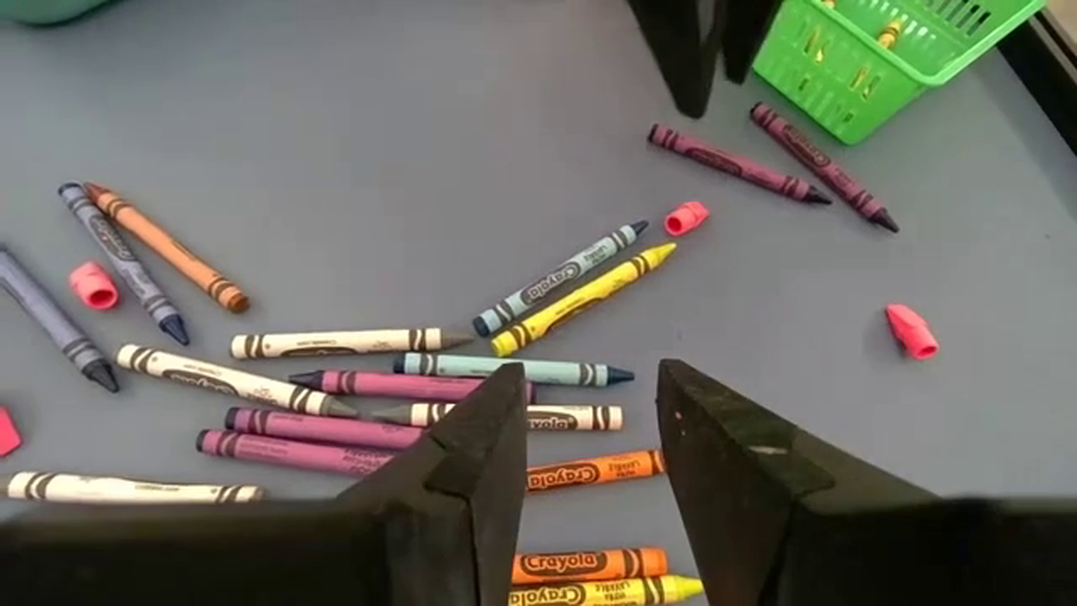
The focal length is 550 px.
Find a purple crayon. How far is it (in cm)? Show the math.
Position in the image: (771, 123)
Edge pixels: (754, 106), (897, 231)
Size in the image = √((897 - 754)² + (231 - 106)²) = 190 px
True size ≈ 9.1 cm
Distance from the camera = focal length · true size / size in the image = 550 · 9.1 / 190 = 26.3 cm
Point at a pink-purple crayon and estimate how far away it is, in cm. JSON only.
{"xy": [271, 423], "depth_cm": 19.1}
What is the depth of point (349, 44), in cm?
28.1
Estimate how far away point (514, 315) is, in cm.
21.9
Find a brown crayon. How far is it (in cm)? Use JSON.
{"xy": [222, 292], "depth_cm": 21.1}
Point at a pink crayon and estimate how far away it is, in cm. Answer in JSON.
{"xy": [339, 381], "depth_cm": 20.0}
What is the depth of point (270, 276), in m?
0.222
